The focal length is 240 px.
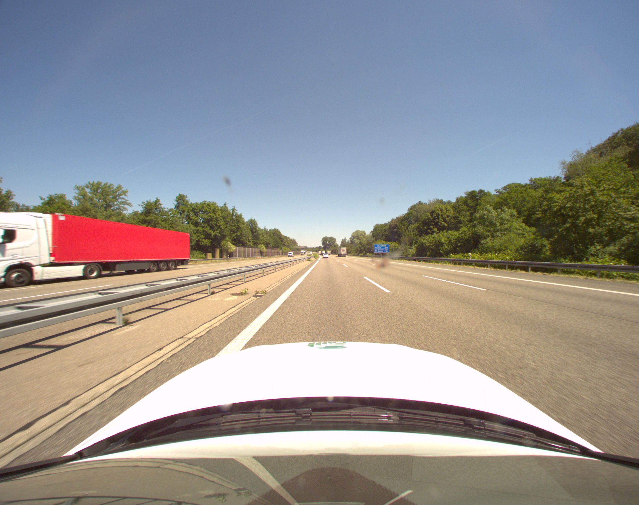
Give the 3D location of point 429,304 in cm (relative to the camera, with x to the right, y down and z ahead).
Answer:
(298, 150, 675)

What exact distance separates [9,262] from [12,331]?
50.3 feet

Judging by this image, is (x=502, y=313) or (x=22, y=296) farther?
(x=22, y=296)

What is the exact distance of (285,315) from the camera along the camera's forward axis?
19.2ft

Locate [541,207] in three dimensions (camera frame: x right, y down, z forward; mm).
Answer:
(17876, -3562, 19654)

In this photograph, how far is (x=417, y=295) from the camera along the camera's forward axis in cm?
835

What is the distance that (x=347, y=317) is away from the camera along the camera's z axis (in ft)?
18.3

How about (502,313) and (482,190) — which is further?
(482,190)

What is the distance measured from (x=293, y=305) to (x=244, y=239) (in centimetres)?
7228

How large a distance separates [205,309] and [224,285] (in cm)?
494

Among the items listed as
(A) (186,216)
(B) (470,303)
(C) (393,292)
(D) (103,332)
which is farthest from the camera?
(A) (186,216)

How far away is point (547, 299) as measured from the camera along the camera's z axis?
23.5ft

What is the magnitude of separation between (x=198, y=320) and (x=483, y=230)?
2938 centimetres

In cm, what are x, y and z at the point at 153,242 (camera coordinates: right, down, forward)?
(-1556, -79, 2189)

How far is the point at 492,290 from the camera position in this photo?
8.93 m

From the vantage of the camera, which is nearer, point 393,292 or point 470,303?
point 470,303

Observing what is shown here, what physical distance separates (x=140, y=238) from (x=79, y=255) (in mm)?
4993

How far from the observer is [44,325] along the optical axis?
3520mm

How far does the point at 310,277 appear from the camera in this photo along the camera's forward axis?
15.2m

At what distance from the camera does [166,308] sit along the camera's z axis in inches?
265

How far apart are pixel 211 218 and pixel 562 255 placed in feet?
184

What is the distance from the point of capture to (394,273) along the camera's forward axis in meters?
16.9

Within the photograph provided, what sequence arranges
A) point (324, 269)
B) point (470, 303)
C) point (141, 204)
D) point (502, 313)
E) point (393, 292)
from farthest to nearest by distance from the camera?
point (141, 204) → point (324, 269) → point (393, 292) → point (470, 303) → point (502, 313)
